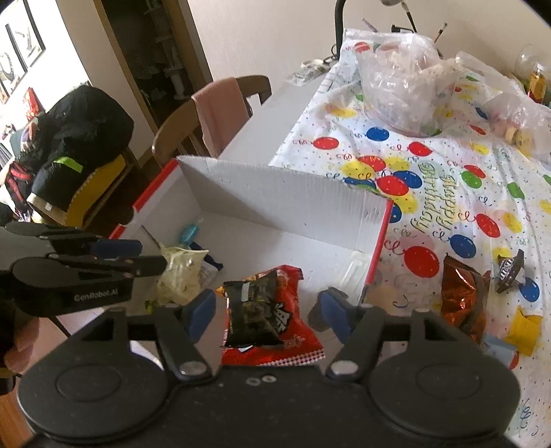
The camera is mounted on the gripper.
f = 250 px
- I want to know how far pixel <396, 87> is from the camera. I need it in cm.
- around 36.5 centimeters
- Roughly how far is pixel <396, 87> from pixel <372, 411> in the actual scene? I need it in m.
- around 0.489 meters
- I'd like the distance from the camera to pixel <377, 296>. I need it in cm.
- around 27.7 centimeters
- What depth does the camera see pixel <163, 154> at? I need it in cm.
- around 59.1 centimeters
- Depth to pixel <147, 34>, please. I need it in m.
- around 2.004 meters
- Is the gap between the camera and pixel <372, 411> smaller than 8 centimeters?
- yes
